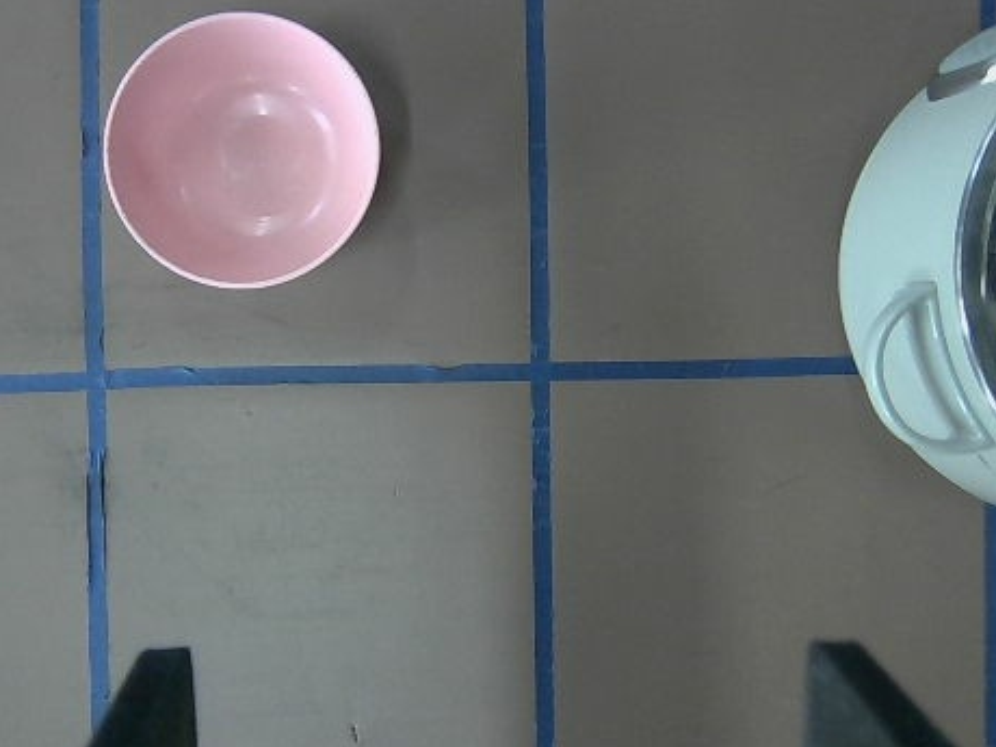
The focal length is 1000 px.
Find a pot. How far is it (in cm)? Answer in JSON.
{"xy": [968, 263], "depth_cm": 40.1}
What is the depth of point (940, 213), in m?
0.418
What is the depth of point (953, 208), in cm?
40.9
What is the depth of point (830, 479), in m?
0.535
